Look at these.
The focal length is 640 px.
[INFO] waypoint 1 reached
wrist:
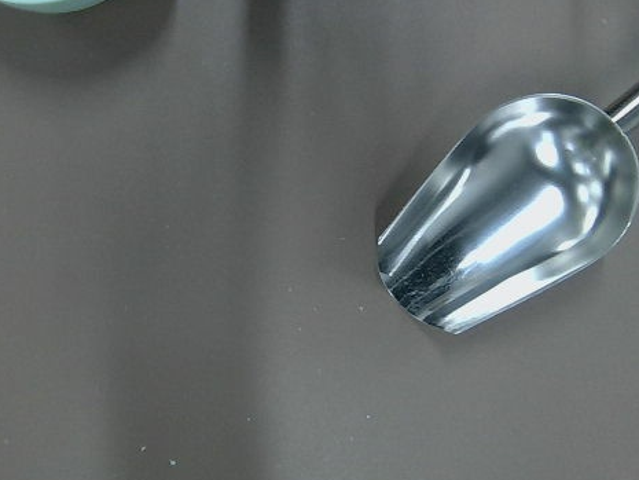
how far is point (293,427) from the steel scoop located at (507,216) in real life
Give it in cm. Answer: 17.3 cm
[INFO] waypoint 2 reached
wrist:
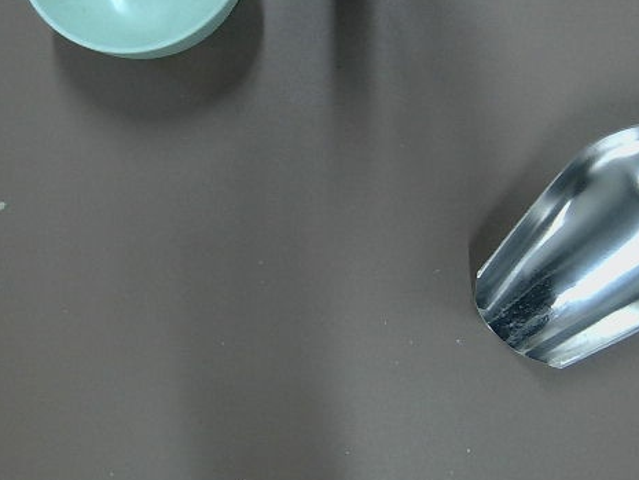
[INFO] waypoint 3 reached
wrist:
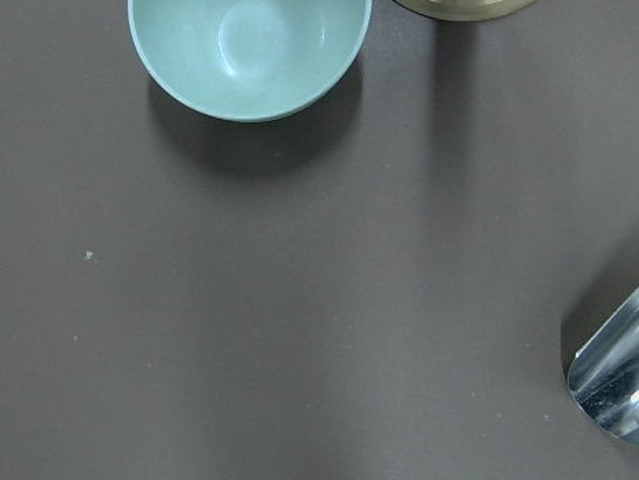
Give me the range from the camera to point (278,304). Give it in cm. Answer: 39.0 cm
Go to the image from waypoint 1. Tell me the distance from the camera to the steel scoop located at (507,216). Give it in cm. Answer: 35.8 cm
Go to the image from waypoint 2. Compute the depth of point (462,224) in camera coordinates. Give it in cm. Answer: 37.9 cm
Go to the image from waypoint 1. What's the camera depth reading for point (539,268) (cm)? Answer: 35.5 cm
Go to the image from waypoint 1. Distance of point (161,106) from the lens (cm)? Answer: 38.2 cm
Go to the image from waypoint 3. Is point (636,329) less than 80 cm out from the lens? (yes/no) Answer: yes
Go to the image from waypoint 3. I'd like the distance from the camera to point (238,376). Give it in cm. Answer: 38.8 cm
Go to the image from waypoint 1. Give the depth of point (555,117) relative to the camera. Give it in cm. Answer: 34.9 cm
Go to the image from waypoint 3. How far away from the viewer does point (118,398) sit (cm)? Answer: 39.2 cm
